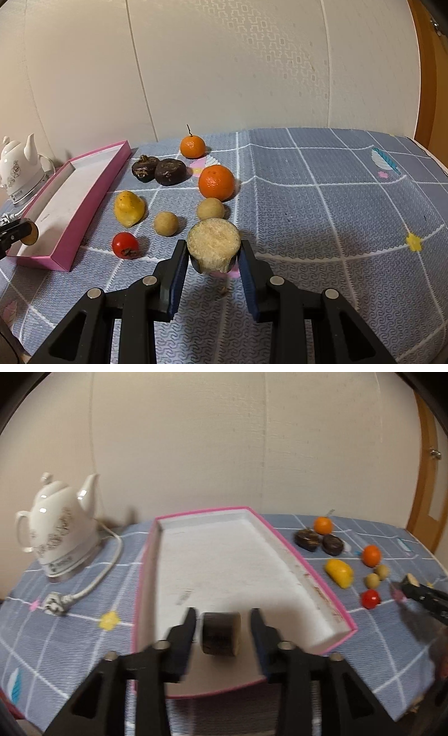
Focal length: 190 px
Which is at less depth: the surface at 86,94 or the tray at 91,189? Answer: Of the surface at 86,94 and the tray at 91,189, the shallower in depth is the tray at 91,189.
i need the depth for the red tomato at 125,245
[inches] Answer: The distance from the camera to the red tomato at 125,245 is 5.5 inches.
What's the distance to the surface at 356,94 from the camera position (inches)? Answer: The camera is separated from the surface at 356,94 by 12.4 inches.
Estimate the true distance between the surface at 356,94 and the red tomato at 125,245. [inches] Answer: The estimated distance from the red tomato at 125,245 to the surface at 356,94 is 19.5 inches.
Please report the distance between the lens and the surface at 236,332. [inches] Answer: In camera coordinates, the surface at 236,332 has a depth of 3.7 inches.
Is the surface at 236,238 or the yellow fruit at 130,208 the nearer one? Answer: Of the yellow fruit at 130,208 and the surface at 236,238, the one nearer the lens is the surface at 236,238.
Which is farther out, the surface at 79,91 or the surface at 244,214? Answer: Ranking the surface at 79,91 and the surface at 244,214 by depth, the farther comes out as the surface at 79,91.
Estimate the camera's range to the surface at 352,124. [inches] Answer: In camera coordinates, the surface at 352,124 has a depth of 13.9 inches.
